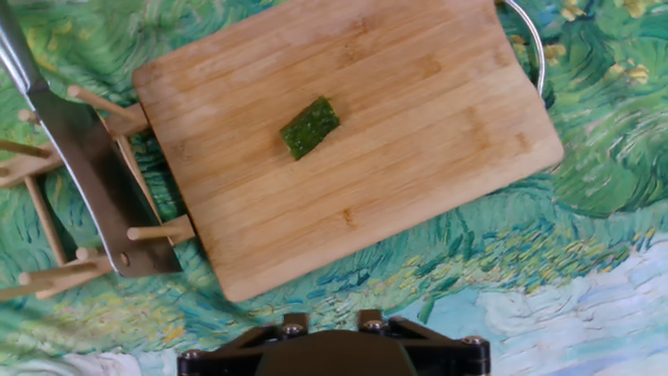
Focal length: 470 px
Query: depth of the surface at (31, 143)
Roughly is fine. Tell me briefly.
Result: That's 46 centimeters.
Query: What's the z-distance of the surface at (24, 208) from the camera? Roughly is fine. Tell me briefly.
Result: Estimated at 46 centimeters.
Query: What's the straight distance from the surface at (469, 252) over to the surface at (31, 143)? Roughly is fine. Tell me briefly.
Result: Estimated: 43 centimeters.
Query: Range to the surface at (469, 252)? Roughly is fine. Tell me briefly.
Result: Approximately 45 centimeters.
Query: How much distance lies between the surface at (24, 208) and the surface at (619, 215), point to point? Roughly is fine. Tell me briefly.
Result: Roughly 57 centimeters.
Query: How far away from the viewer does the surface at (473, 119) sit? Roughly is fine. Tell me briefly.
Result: That's 44 centimeters.
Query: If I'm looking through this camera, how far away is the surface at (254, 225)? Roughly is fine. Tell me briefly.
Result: Roughly 44 centimeters from the viewpoint.
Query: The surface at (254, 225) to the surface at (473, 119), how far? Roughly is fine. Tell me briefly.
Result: Close to 23 centimeters.
